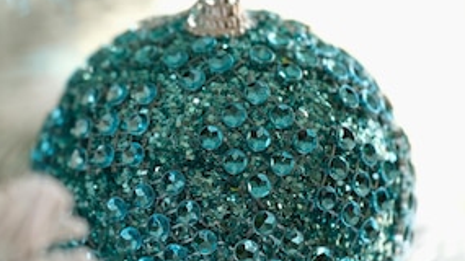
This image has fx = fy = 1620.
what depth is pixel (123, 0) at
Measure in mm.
507 millimetres
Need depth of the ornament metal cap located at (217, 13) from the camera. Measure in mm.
347 millimetres
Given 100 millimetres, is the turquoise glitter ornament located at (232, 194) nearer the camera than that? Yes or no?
no
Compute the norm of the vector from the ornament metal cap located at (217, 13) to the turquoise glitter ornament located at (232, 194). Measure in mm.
44 millimetres
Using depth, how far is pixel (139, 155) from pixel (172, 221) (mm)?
15 millimetres
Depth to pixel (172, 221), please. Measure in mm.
329 millimetres
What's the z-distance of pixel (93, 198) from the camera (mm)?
337 millimetres
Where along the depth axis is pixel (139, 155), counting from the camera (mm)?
332 millimetres
